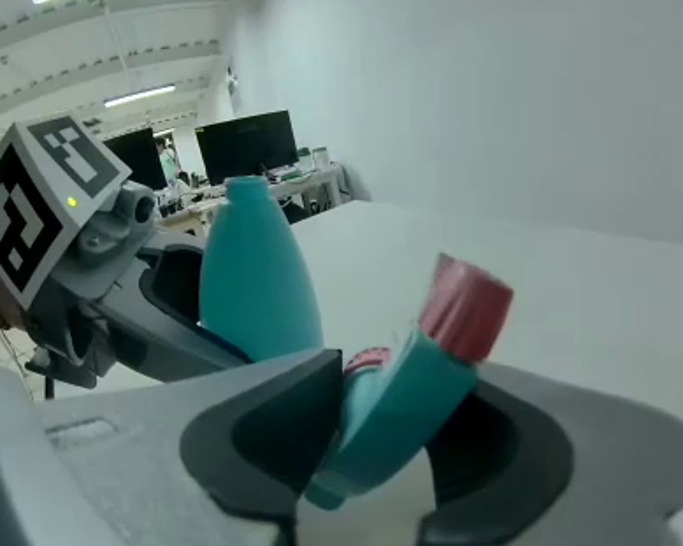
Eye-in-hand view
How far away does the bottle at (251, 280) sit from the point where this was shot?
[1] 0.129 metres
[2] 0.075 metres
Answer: 1
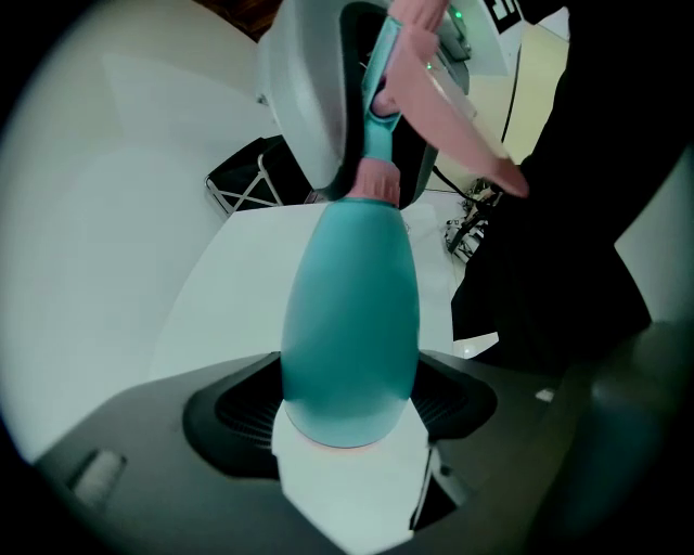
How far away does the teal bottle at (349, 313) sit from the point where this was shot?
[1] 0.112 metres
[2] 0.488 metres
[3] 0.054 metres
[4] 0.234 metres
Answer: 3
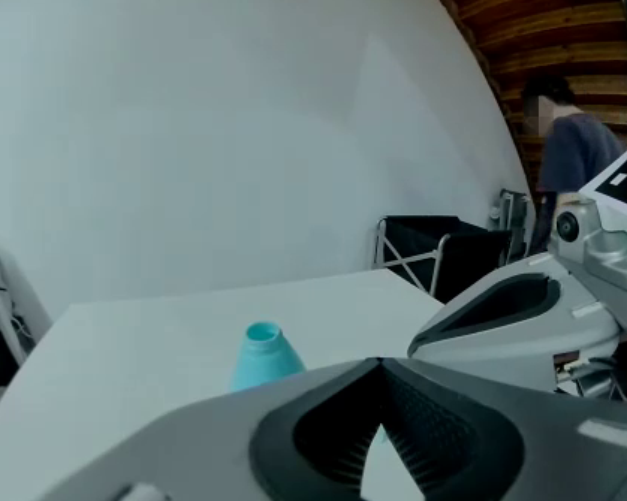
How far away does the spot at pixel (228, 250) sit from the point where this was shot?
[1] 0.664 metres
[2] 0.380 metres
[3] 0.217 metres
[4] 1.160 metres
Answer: 4
